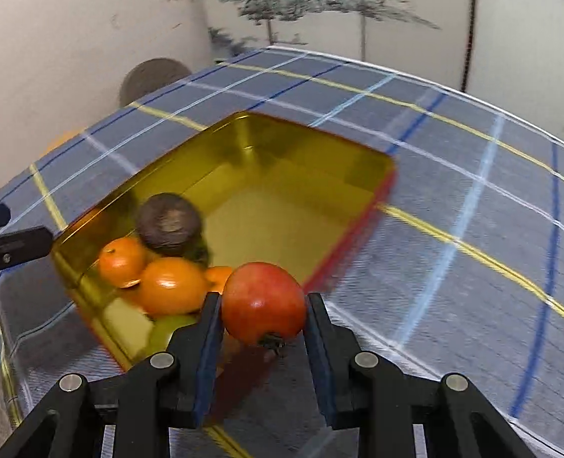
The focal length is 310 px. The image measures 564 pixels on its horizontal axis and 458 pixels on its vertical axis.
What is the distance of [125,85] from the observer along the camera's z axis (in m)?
1.335

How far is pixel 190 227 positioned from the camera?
17.3 cm

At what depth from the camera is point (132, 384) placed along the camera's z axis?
0.212ft

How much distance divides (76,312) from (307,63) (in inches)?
22.35

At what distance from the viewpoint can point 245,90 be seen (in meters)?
0.470

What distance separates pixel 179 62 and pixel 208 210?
1595 millimetres

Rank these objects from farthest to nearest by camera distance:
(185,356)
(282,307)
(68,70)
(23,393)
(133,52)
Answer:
(133,52), (68,70), (23,393), (282,307), (185,356)

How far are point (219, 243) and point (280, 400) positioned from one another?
0.441 feet

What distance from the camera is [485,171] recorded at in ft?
0.948

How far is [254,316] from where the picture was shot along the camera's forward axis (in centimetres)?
9.9

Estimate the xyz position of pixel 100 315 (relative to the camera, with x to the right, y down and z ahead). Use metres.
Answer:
(-0.141, 0.069, 0.204)

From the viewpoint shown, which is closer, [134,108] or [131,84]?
[134,108]

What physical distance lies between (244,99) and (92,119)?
137.5cm

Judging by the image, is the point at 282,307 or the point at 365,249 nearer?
the point at 282,307

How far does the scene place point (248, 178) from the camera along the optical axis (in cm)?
30.2

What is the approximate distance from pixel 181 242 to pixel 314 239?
112mm

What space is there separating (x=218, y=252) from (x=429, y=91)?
433 millimetres

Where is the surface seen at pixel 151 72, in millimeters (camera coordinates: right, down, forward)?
(-688, -842, 1395)

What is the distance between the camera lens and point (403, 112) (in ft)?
1.259

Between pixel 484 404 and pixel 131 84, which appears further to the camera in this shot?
pixel 131 84

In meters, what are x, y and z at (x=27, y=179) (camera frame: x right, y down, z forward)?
(-0.402, -0.077, 0.363)

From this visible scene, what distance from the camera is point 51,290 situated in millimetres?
223

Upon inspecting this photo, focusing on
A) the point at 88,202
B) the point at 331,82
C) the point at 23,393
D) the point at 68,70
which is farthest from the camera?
the point at 68,70
